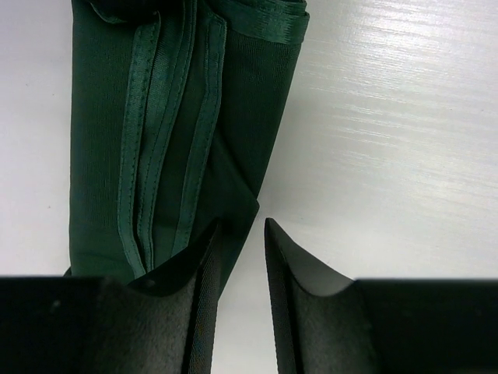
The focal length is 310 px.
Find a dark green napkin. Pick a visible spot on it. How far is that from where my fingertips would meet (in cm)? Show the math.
Where the fingertips would meet: at (242, 226), depth ≈ 14.9 cm
Dark green napkin: at (180, 89), depth ≈ 12.1 cm
Forward = object depth − fingertip depth = 12.1 − 14.9 = -2.8 cm
Right of the fingertips ≈ -2.4 cm
Down from the fingertips ≈ -5.8 cm
Distance = √(forward² + right² + down²) = √((-2.8)² + (-2.4)² + (-5.8)²) = 6.9 cm
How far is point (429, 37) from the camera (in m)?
0.11
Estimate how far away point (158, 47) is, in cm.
11.5
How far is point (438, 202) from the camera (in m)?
0.14
